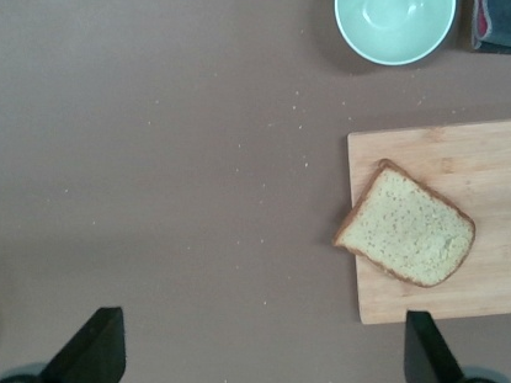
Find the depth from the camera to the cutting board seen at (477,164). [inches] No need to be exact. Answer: 21 in
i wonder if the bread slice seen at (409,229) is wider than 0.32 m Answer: no
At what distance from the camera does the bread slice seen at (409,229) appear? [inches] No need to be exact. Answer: 21 in
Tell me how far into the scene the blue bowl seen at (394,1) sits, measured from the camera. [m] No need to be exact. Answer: 0.51 m
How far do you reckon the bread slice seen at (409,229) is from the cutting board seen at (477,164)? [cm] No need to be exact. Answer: 11 cm
